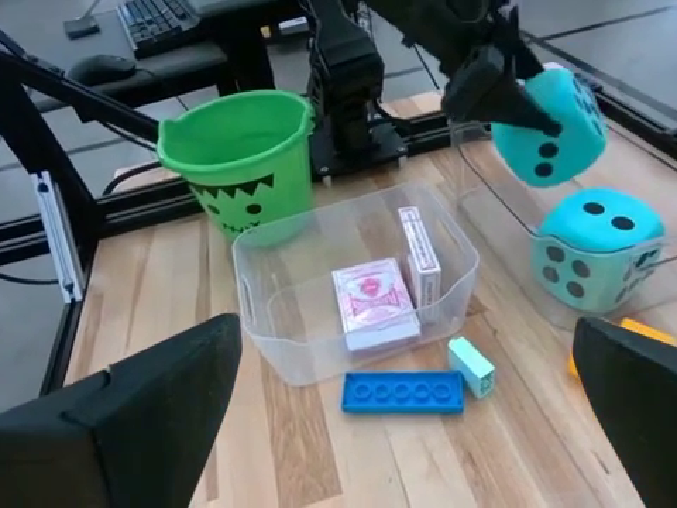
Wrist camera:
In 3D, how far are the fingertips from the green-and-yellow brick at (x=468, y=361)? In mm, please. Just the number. 272
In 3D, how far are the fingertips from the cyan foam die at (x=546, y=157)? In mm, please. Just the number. 383
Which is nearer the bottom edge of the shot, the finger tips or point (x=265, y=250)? the finger tips
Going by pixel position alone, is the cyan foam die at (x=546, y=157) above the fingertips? yes
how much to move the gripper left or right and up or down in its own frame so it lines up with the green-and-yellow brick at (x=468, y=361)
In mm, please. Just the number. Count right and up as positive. [71, -152]
